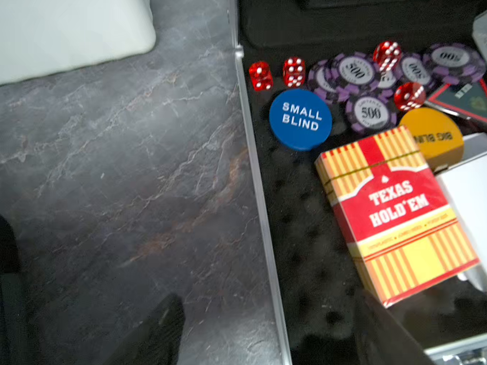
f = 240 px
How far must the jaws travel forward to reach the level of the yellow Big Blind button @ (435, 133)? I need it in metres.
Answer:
0.115 m.
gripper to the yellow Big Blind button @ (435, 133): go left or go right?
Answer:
Right.
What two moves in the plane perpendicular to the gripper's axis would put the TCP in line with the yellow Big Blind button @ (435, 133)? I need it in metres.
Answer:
Right by 0.129 m, up by 0.029 m.
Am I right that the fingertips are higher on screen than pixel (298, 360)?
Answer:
Yes.
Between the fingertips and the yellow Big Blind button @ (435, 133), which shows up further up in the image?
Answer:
The yellow Big Blind button @ (435, 133).
